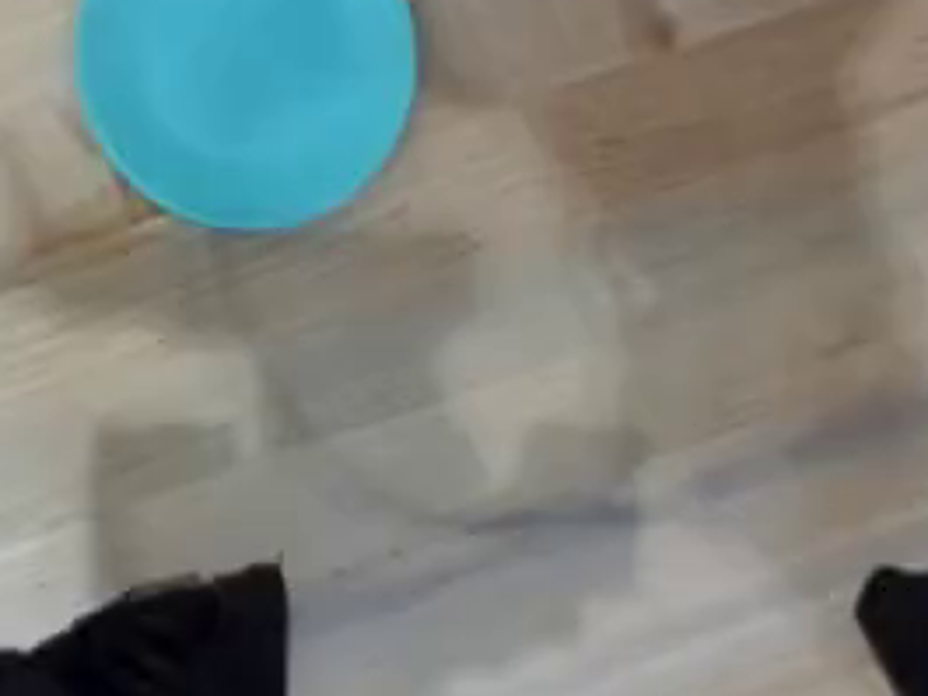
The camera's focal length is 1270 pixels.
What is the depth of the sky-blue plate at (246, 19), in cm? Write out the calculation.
True span ~ 11.3 cm
Edges: (78, 55), (414, 55)
Span in pixels = 414 - 78 = 336 px
Distance = focal length * true span / span in pixels = 1270 * 11.3 / 336 = 42.7 cm
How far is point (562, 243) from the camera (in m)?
0.45
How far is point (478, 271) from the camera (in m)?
0.45
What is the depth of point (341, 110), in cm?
43.6
